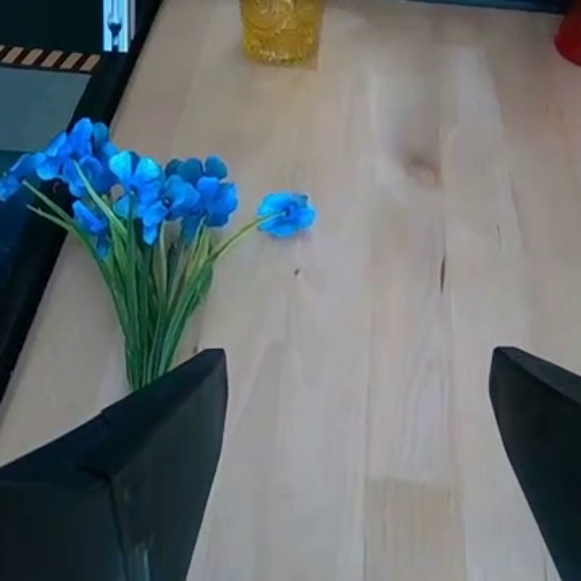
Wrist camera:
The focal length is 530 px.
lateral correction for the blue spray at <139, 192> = left
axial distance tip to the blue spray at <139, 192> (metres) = 0.198
